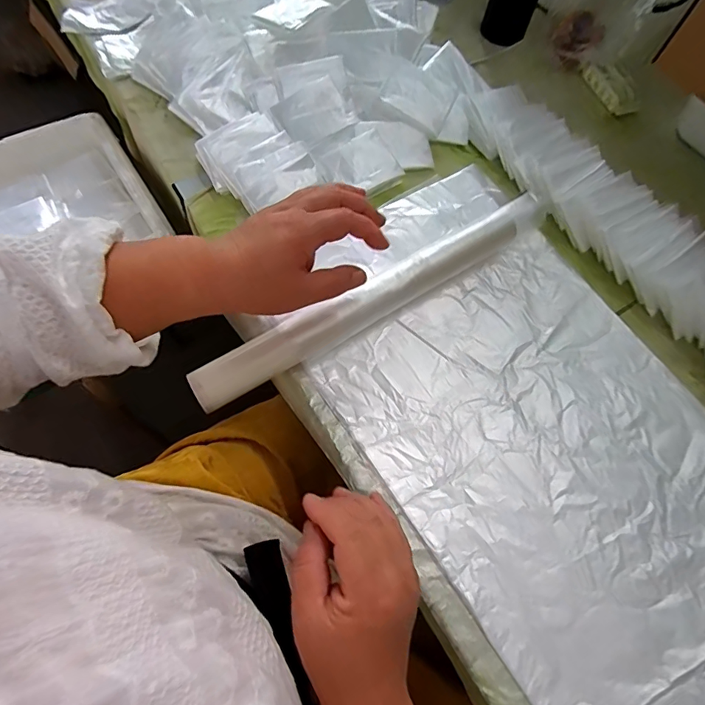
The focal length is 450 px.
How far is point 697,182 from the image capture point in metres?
0.60

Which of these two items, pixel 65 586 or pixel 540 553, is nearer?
pixel 65 586

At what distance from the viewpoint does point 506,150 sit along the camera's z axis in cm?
53.7

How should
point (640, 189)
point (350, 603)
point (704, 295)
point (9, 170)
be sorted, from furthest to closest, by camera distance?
point (9, 170), point (640, 189), point (704, 295), point (350, 603)

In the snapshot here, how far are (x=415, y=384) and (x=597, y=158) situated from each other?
34.5 centimetres

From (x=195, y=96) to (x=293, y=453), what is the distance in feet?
1.43

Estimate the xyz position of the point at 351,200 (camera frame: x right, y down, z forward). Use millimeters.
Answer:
(-1, -124, 367)

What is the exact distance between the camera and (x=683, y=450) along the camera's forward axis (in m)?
0.42

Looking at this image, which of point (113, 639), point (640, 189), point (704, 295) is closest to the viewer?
point (113, 639)

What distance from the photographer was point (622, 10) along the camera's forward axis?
578 mm

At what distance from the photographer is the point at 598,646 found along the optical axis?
358 mm

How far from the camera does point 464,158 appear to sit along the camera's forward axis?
1.817 feet

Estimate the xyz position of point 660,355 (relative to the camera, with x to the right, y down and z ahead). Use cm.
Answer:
(32.0, 0.3, 46.5)

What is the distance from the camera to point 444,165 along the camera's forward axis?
21.56 inches

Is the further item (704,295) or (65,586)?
(704,295)

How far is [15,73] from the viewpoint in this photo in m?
1.41

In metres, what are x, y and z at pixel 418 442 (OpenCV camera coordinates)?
(0.061, 0.084, 0.416)

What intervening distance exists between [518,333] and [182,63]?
0.51 m

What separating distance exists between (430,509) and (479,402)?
0.11 m

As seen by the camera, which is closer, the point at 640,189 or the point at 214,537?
the point at 214,537

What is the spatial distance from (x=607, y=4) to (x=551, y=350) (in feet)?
1.58

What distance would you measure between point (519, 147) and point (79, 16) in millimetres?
627

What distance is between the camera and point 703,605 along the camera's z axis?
0.37 meters
